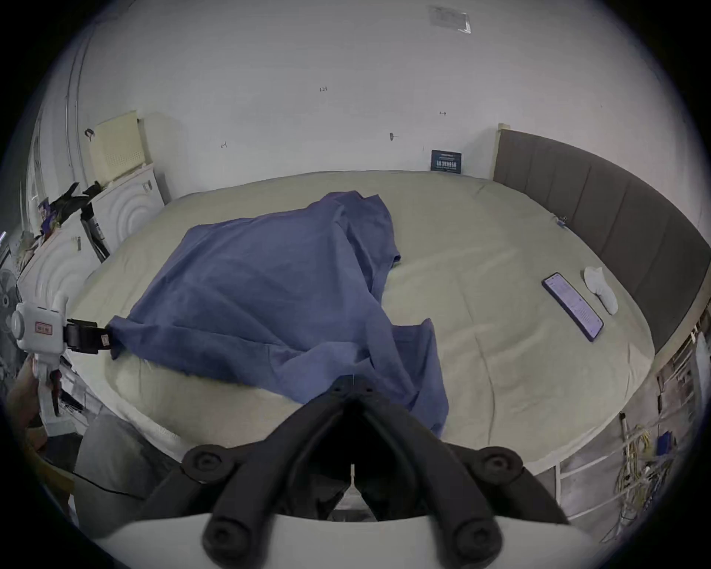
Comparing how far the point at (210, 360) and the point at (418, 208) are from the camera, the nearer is the point at (210, 360).
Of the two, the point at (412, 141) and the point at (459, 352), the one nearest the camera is the point at (459, 352).
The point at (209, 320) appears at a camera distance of 26.0 centimetres.
